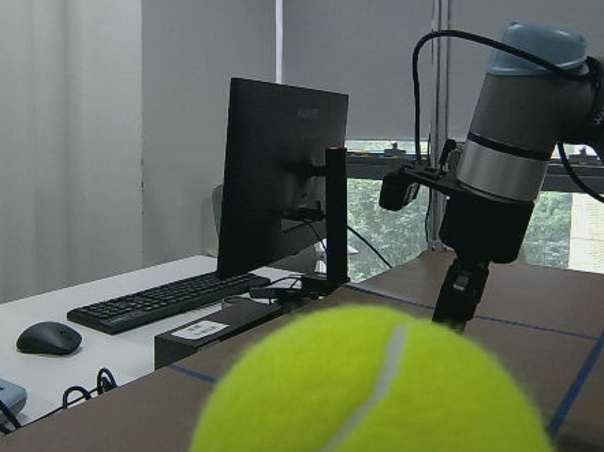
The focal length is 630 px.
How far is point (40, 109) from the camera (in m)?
2.40
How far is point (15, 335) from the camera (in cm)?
110.7
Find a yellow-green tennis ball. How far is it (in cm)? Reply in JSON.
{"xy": [360, 402], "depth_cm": 9.2}
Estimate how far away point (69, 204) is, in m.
2.53
